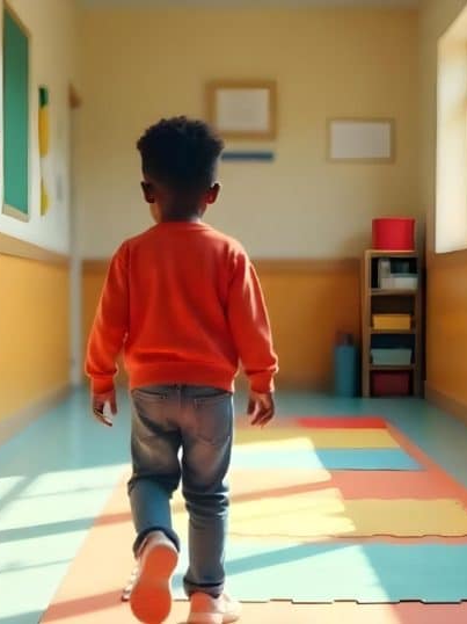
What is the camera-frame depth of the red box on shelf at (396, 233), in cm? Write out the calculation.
Edge pixels: (371, 233), (415, 233)
Physical size across the view ~ 27.9 cm
Apparent size = 415 - 371 = 44 px
Focal length ~ 940 px
Depth = focal length * physical size / apparent size = 940 * 27.9 / 44 = 596.0 cm
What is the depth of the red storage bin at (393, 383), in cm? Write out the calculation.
Edge pixels: (369, 383), (412, 383)
Physical size across the view ~ 27.7 cm
Apparent size = 412 - 369 = 43 px
Depth = focal length * physical size / apparent size = 940 * 27.7 / 43 = 605.5 cm
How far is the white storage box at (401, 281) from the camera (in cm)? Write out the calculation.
Edge pixels: (379, 282), (418, 282)
Physical size across the view ~ 24.3 cm
Apparent size = 418 - 379 = 39 px
Depth = focal length * physical size / apparent size = 940 * 24.3 / 39 = 585.7 cm
